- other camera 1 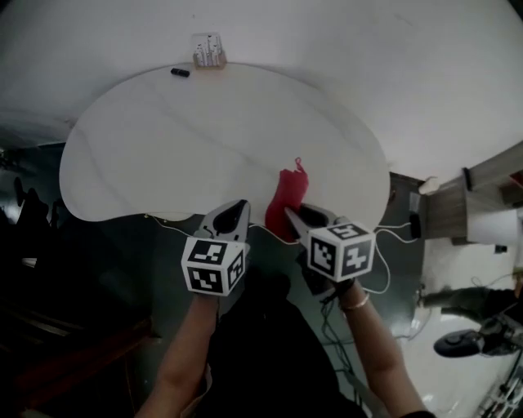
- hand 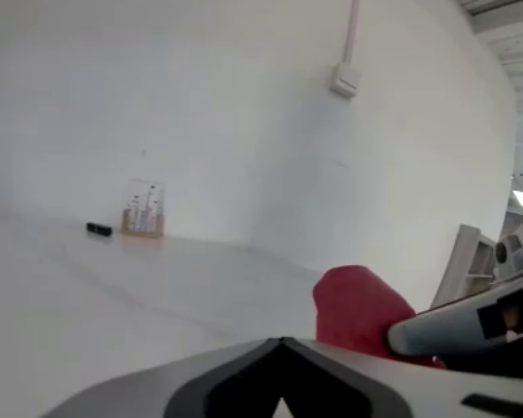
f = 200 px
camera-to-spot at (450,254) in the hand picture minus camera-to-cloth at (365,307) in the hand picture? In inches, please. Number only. 28.9
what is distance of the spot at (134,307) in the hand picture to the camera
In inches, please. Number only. 9.2
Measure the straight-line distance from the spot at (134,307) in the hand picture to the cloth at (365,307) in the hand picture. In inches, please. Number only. 11.0
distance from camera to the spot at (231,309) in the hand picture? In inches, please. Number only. 11.2
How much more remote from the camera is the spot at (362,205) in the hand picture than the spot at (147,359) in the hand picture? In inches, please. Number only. 20.2
